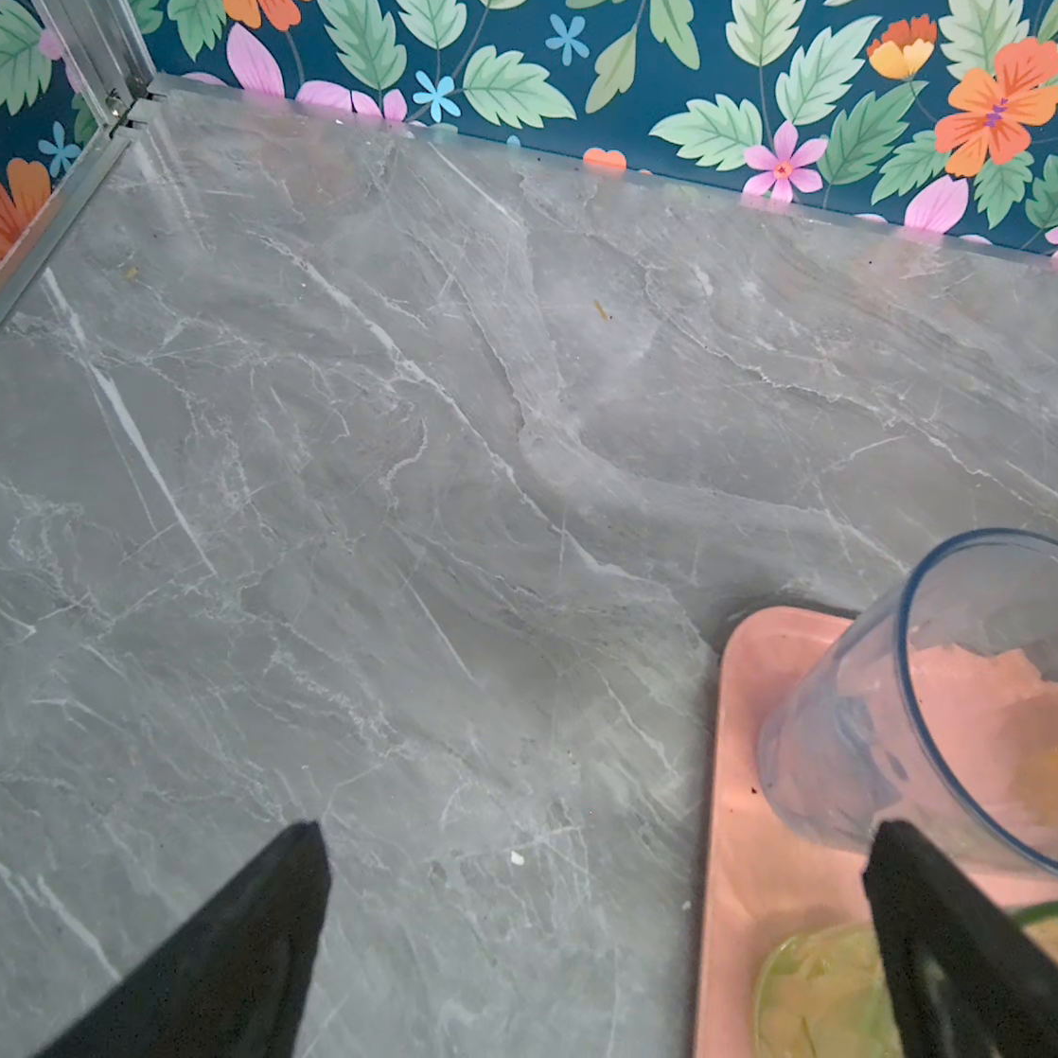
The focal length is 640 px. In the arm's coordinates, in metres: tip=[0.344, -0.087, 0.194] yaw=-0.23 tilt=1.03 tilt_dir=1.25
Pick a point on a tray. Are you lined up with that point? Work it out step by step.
Tray: pixel (784, 886)
Going straight down, the gripper lands at: (530, 897)
Gap right in the picture: about 0.102 m
Gap up in the picture: about 0.003 m
Picture right, in the arm's axes = (cos(yaw), sin(yaw)) = (cos(-0.23), sin(-0.23)) = (0.974, -0.228)
Picture up, in the arm's axes = (-sin(yaw), cos(yaw)) = (0.228, 0.974)
Move = gap right * picture right + gap up * picture up = 0.102 * (0.974, -0.228) + 0.003 * (0.228, 0.974) = (0.100, -0.020) m
New position = tip + move = (0.344, -0.087) + (0.100, -0.020) = (0.444, -0.107) m
Distance to move = sqrt(0.100^2 + (-0.020)^2) = 0.102 m
Lined up (within 0.02 m)? 0.102 >= 0.02, so no
